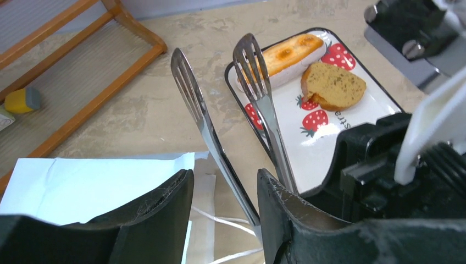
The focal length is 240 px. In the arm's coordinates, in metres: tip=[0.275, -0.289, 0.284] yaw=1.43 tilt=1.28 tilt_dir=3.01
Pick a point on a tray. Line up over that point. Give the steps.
Tray: at (309, 147)
Spot straight below the gripper: (227, 183)
Offset right in the picture ≈ 0.135 m
Offset up in the picture ≈ 0.120 m
Picture right, in the arm's axes = (cos(yaw), sin(yaw)) = (cos(1.43), sin(1.43)) = (0.140, 0.990)
Picture up, in the arm's axes = (-sin(yaw), cos(yaw)) = (-0.990, 0.140)
Move = offset right × picture right + offset up × picture up = 0.135 × (0.140, 0.990) + 0.120 × (-0.990, 0.140) = (-0.100, 0.150) m
Target = tip + move = (0.275, -0.289) + (-0.100, 0.150) = (0.175, -0.139) m
Distance to move = √((-0.100)² + 0.150²) = 0.180 m
Already lined up (within 0.02 m)? 0.180 ≥ 0.02, so no
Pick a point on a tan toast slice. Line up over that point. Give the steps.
Tan toast slice: at (332, 87)
Spot straight below the gripper: (227, 183)
Offset right in the picture ≈ 0.187 m
Offset up in the picture ≈ 0.230 m
Picture right, in the arm's axes = (cos(yaw), sin(yaw)) = (cos(1.43), sin(1.43)) = (0.140, 0.990)
Picture up, in the arm's axes = (-sin(yaw), cos(yaw)) = (-0.990, 0.140)
Move = offset right × picture right + offset up × picture up = 0.187 × (0.140, 0.990) + 0.230 × (-0.990, 0.140) = (-0.202, 0.217) m
Target = tip + move = (0.275, -0.289) + (-0.202, 0.217) = (0.073, -0.072) m
Distance to move = √((-0.202)² + 0.217²) = 0.296 m
Already lined up (within 0.02 m)? 0.296 ≥ 0.02, so no
